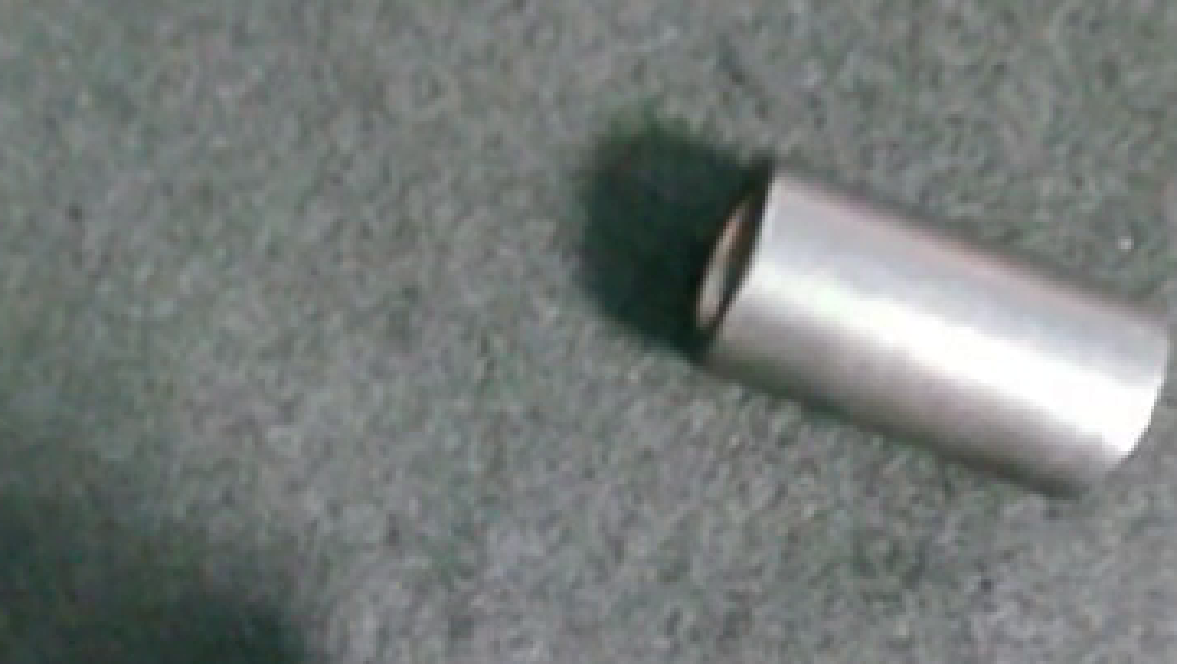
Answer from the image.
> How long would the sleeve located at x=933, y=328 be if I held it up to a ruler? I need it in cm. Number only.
3.7
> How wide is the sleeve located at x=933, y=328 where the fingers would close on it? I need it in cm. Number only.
1.6
